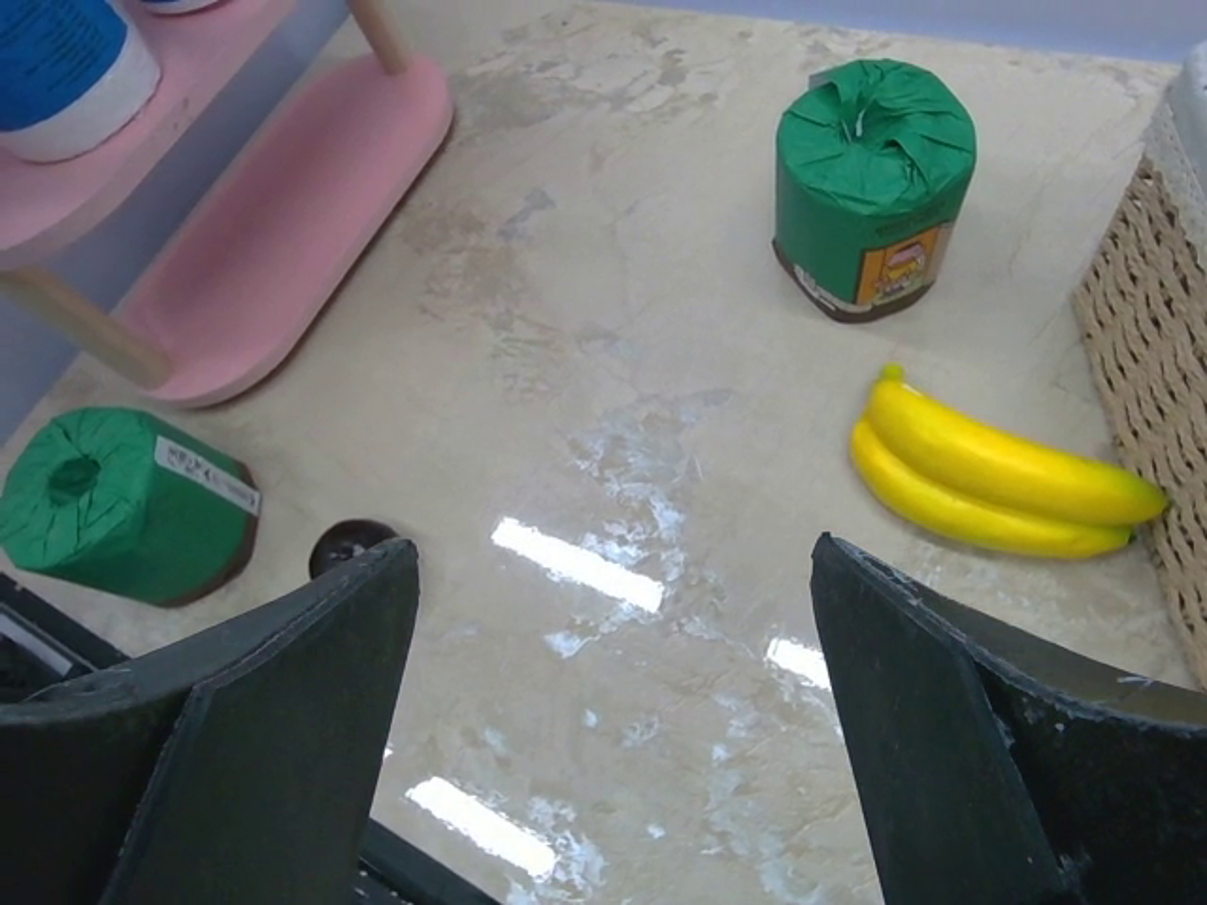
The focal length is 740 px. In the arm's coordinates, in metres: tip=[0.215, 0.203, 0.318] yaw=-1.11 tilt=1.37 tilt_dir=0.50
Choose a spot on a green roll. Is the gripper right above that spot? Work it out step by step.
Green roll: pixel (119, 504)
Going straight down, the gripper lands at: (744, 748)
Error right in the image ~ -0.349 m
Error up in the image ~ 0.132 m
Image right, in the arm's axes = (cos(yaw), sin(yaw)) = (cos(-1.11), sin(-1.11)) = (0.445, -0.896)
Image up, in the arm's axes = (-sin(yaw), cos(yaw)) = (0.896, 0.445)
Move = error right * image right + error up * image up = -0.349 * (0.445, -0.896) + 0.132 * (0.896, 0.445) = (-0.037, 0.371) m
New position = tip + move = (0.215, 0.203) + (-0.037, 0.371) = (0.178, 0.574) m
Length of the move = sqrt((-0.037)**2 + 0.371**2) = 0.373 m
Lined up (within 0.02 m)? 0.373 >= 0.02, so no
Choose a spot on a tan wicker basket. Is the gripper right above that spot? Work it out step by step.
Tan wicker basket: pixel (1141, 293)
Going straight down, the gripper lands at: (744, 748)
Error right in the image ~ 0.233 m
Error up in the image ~ 0.206 m
Image right, in the arm's axes = (cos(yaw), sin(yaw)) = (cos(-1.11), sin(-1.11)) = (0.445, -0.896)
Image up, in the arm's axes = (-sin(yaw), cos(yaw)) = (0.896, 0.445)
Move = error right * image right + error up * image up = 0.233 * (0.445, -0.896) + 0.206 * (0.896, 0.445) = (0.288, -0.117) m
New position = tip + move = (0.215, 0.203) + (0.288, -0.117) = (0.503, 0.086) m
Length of the move = sqrt(0.288**2 + (-0.117)**2) = 0.311 m
Lined up (within 0.02 m)? 0.311 >= 0.02, so no
